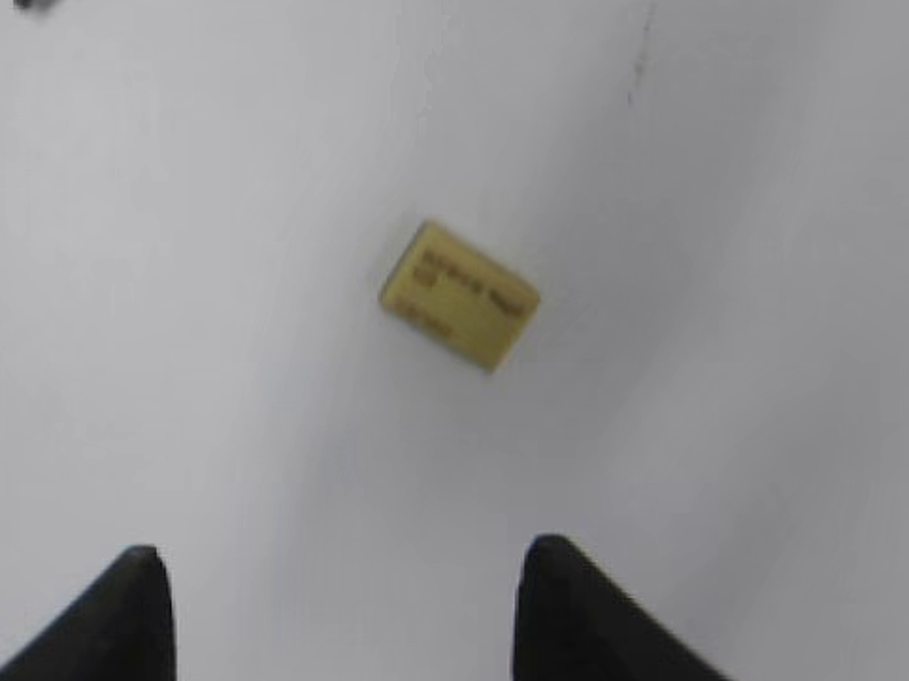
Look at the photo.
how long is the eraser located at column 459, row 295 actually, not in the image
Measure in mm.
33 mm
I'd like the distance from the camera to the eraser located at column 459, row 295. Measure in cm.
21 cm
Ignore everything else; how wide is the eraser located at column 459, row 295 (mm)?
22 mm
